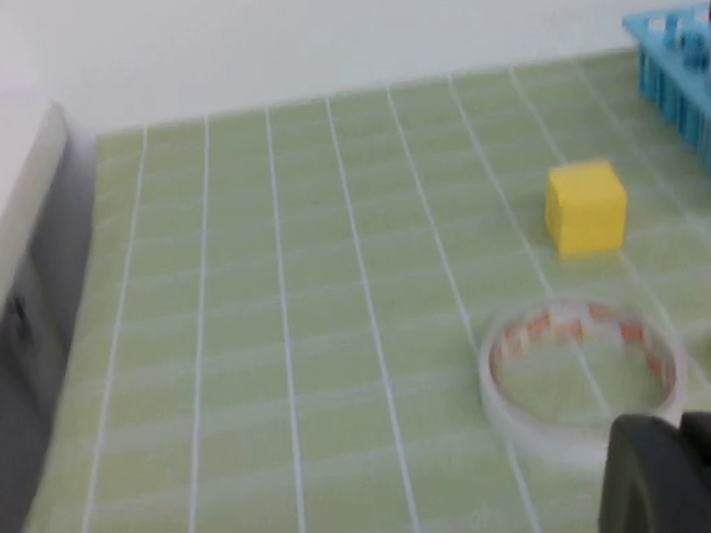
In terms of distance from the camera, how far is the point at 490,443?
1.307ft

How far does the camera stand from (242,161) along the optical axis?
25.38 inches

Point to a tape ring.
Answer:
(553,435)

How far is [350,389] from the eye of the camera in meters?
0.44

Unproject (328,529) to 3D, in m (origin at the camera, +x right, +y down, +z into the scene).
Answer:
(-0.012, 0.118, 0.372)

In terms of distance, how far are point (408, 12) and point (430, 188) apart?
0.17 m

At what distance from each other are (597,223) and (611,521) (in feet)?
1.31

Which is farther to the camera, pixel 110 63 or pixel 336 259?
pixel 110 63

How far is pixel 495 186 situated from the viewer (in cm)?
57.3

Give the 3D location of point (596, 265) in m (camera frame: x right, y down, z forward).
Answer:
(0.143, 0.000, 0.493)

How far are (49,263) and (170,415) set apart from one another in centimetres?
37.2

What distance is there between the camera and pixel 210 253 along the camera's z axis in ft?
1.81

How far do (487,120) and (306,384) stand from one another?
0.30m

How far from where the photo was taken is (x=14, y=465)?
2.175 ft

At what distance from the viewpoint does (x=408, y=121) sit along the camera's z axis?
659 mm

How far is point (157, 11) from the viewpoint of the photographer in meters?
0.65

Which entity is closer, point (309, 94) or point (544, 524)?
point (544, 524)

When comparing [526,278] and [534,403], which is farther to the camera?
[526,278]
